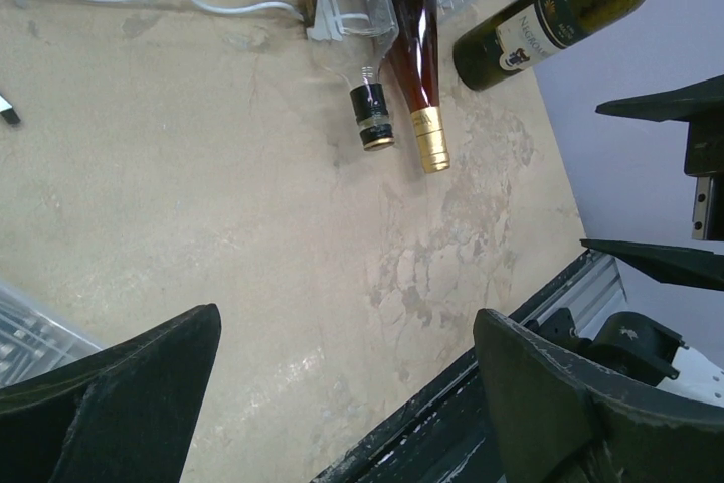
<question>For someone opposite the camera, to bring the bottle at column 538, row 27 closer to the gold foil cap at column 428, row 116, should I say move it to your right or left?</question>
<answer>right</answer>
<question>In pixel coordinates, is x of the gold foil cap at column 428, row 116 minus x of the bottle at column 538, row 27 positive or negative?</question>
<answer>negative</answer>
